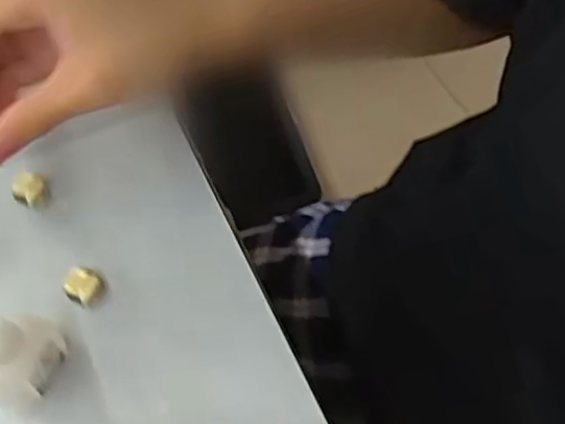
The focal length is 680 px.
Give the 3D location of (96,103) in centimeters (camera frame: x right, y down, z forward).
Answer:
(-8.1, -4.7, 28.5)

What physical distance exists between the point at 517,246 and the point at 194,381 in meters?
0.360

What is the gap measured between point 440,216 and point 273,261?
14.6 centimetres

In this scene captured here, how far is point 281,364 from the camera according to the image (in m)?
0.324

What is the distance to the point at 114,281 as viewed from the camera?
13.11 inches

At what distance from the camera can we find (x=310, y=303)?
52.9cm

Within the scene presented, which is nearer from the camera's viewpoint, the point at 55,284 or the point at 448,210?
the point at 55,284

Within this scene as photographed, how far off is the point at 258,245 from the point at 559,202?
24.7 centimetres

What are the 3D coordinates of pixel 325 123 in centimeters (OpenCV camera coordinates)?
(5.4, -11.8, 89.8)

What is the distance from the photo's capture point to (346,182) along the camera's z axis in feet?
3.114

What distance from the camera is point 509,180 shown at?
1.922ft

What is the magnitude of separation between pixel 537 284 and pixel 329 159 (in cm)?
42.3

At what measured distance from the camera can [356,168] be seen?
897mm

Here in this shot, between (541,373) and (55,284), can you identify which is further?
(541,373)

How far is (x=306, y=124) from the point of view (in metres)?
0.975

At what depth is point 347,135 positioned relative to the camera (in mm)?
865

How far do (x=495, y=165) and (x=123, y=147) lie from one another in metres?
0.344

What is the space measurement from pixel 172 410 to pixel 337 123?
594 mm

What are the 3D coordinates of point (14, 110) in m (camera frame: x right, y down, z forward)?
(-0.114, -0.043, 0.276)

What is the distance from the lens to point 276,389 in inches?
12.61
